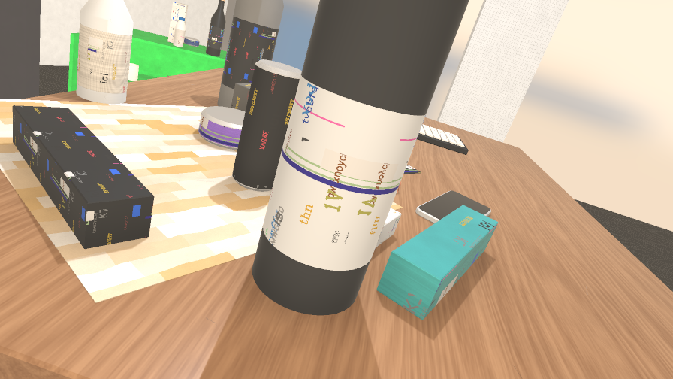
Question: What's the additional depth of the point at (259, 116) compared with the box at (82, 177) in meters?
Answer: around 0.116 m

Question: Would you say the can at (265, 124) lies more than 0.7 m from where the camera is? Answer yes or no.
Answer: no

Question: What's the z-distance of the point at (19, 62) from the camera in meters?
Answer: around 1.577 m

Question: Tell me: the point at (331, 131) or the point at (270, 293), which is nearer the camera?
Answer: the point at (331, 131)

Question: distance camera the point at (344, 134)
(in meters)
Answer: around 0.245 m

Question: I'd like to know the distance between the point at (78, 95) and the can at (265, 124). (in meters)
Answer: around 0.321 m

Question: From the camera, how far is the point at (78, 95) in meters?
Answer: around 0.563 m

